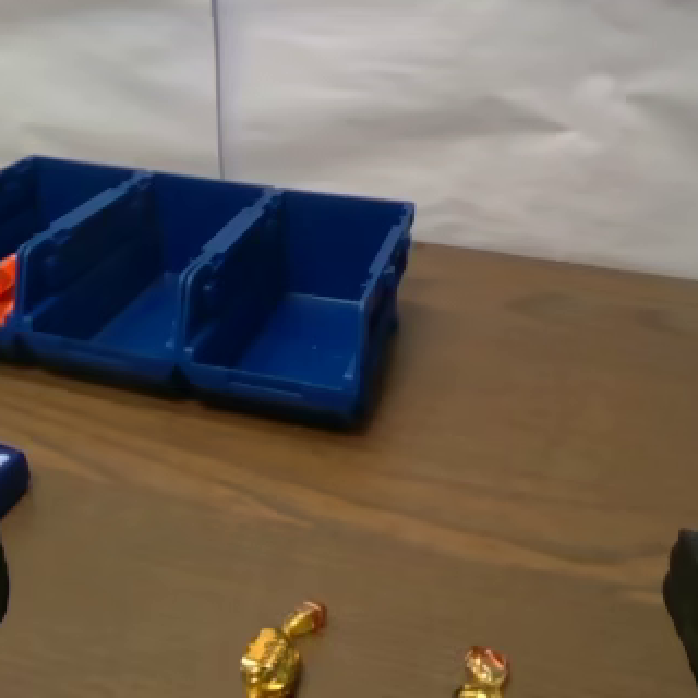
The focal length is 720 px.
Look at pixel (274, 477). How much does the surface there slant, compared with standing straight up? approx. 90°
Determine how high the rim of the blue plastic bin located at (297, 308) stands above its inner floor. approx. 8 cm
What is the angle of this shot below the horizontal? approx. 32°
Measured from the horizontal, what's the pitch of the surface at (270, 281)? approx. 89°
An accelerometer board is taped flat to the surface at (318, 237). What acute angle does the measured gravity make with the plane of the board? approx. 3°
